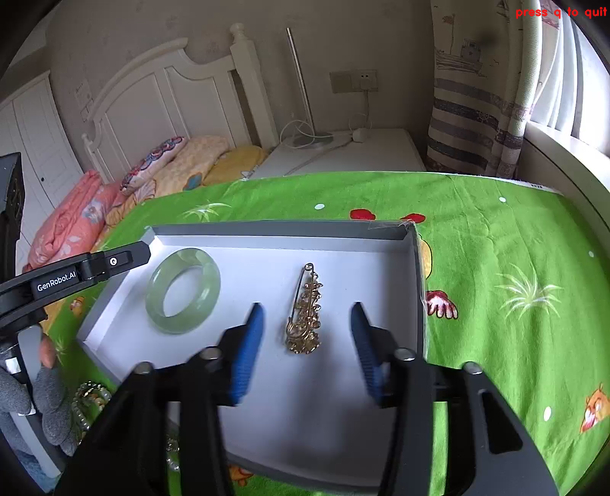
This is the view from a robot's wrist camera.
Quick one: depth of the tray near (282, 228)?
198 mm
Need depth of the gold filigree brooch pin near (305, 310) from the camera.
156 mm
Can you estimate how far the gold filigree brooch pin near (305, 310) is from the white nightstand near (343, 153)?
637 mm
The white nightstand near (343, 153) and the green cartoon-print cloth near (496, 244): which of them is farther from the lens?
The white nightstand
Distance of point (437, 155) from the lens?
536 mm
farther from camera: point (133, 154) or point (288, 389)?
Point (133, 154)
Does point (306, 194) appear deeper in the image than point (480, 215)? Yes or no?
Yes
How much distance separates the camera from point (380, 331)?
93 mm
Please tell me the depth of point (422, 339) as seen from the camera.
102 mm
